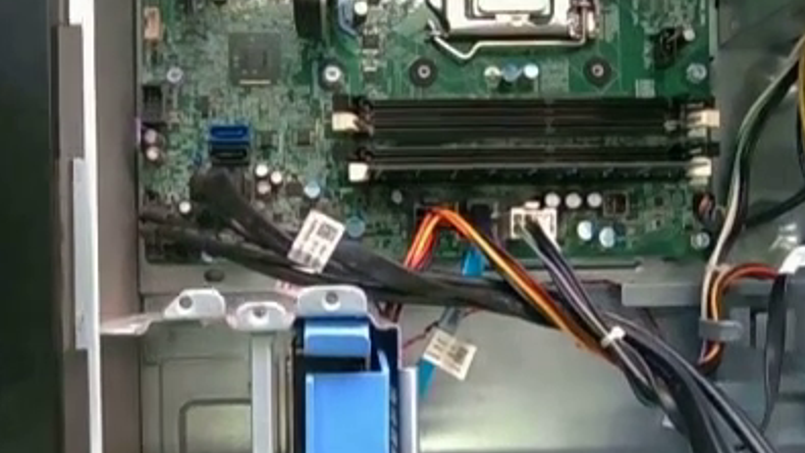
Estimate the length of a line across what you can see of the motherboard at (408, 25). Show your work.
Actual span ≈ 24.5 cm
Edge pixels: (139, 25), (710, 25)
Apparent span = 710 − 139 = 571 px
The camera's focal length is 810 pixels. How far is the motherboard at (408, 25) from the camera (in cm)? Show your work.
Distance = focal length × actual span / apparent span = 810 × 24.5 / 571 = 34.8 cm
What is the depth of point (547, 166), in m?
0.31
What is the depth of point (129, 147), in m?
0.33
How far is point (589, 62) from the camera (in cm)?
34.5
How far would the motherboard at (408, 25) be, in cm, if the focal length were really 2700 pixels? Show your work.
Distance = focal length × actual span / apparent span = 2700 × 24.5 / 571 = 115.8 cm
